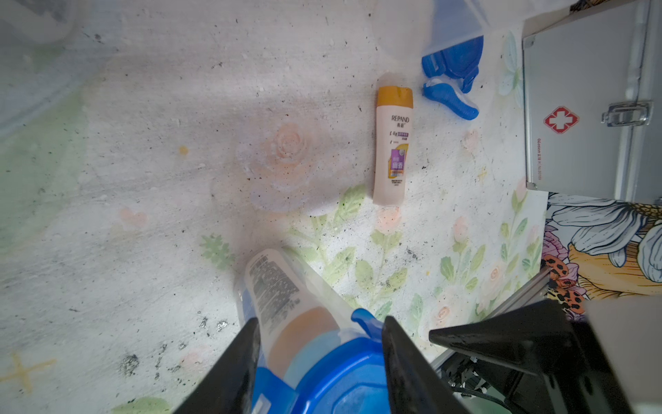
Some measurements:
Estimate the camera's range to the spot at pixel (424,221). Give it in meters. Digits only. 0.328
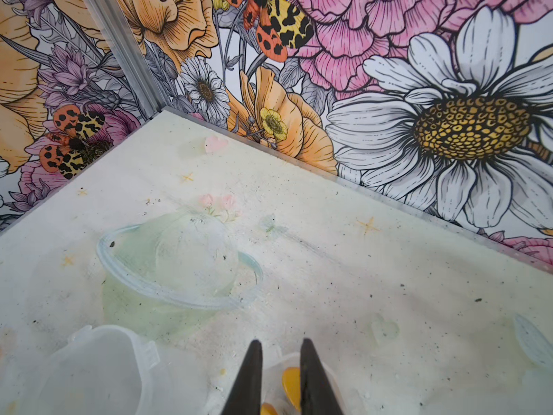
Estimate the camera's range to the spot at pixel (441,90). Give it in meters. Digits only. 0.261
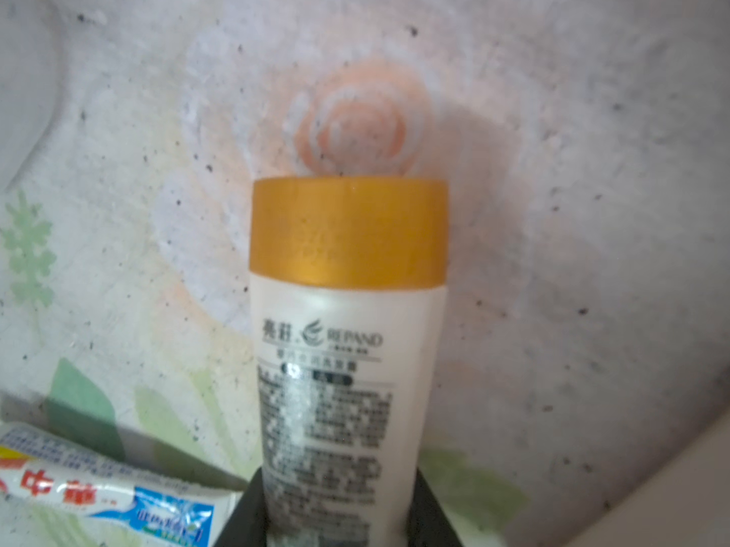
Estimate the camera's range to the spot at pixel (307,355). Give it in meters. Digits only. 0.063
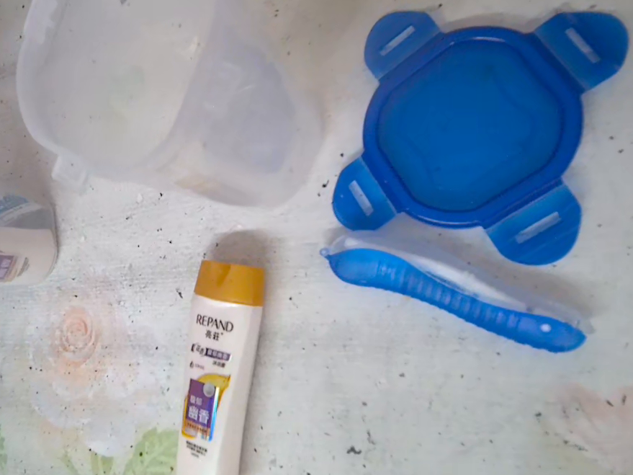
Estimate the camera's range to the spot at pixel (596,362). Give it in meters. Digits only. 0.242
